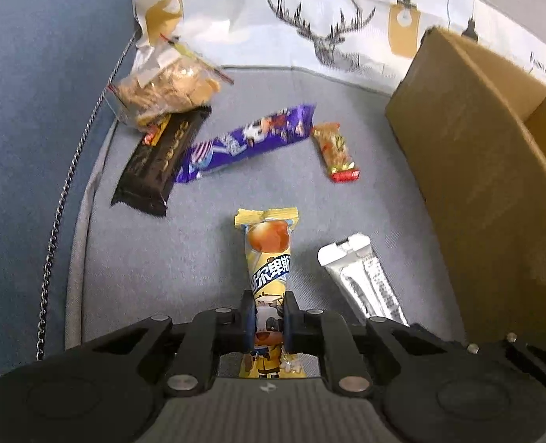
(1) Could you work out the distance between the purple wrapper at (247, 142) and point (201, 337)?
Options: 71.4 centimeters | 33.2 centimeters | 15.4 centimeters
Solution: 15.4 centimeters
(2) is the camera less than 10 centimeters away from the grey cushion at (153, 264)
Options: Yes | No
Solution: No
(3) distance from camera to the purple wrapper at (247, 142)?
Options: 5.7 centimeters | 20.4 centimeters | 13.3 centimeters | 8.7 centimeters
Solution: 20.4 centimeters
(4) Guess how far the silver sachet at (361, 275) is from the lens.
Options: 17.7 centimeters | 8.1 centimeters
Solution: 17.7 centimeters
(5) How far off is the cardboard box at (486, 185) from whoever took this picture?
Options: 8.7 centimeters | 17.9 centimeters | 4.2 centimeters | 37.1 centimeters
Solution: 17.9 centimeters
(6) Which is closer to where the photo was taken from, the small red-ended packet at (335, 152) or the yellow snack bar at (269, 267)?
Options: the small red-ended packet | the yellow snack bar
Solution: the yellow snack bar
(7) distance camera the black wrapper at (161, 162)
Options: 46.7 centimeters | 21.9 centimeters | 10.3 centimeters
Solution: 21.9 centimeters
